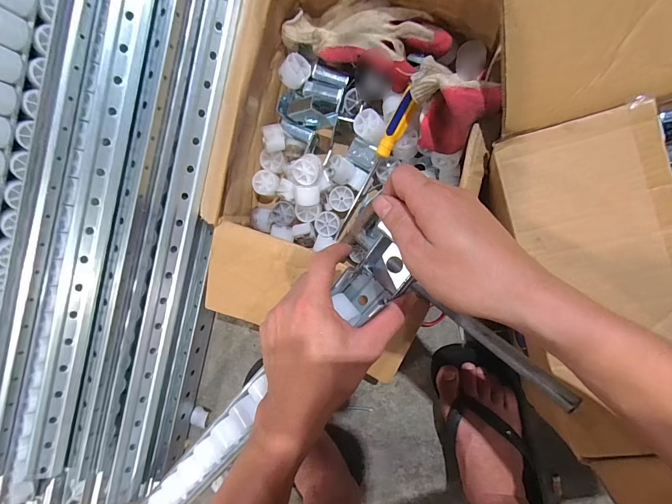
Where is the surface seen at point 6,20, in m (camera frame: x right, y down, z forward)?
(-0.351, -0.247, 0.371)

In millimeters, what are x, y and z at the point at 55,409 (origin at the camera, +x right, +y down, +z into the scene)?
(-358, 202, 444)

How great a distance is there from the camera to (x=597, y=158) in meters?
0.324

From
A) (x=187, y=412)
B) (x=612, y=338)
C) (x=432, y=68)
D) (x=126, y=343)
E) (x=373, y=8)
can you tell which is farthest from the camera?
(x=187, y=412)

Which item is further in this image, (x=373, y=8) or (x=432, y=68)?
(x=373, y=8)

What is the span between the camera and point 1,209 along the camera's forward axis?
40.3cm

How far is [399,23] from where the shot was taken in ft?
1.385

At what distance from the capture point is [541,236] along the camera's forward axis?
1.105ft

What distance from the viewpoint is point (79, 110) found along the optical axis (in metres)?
0.427

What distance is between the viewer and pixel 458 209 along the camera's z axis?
219 millimetres

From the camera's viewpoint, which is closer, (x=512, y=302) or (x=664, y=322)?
(x=512, y=302)

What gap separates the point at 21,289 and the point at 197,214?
22.4 cm

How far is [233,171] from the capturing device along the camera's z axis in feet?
1.404

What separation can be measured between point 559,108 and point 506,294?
0.772 ft

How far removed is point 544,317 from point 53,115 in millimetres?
535

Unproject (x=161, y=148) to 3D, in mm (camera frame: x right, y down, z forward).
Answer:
(-218, -129, 435)

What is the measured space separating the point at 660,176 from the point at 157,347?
59.2 cm

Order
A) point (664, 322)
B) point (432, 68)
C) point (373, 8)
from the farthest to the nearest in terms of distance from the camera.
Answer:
point (373, 8) > point (432, 68) > point (664, 322)

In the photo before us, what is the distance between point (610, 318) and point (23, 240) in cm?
57.0

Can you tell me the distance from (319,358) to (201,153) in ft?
1.081

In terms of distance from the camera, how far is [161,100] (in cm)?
42.1

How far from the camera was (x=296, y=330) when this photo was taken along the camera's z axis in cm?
26.5

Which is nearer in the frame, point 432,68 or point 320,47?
point 432,68
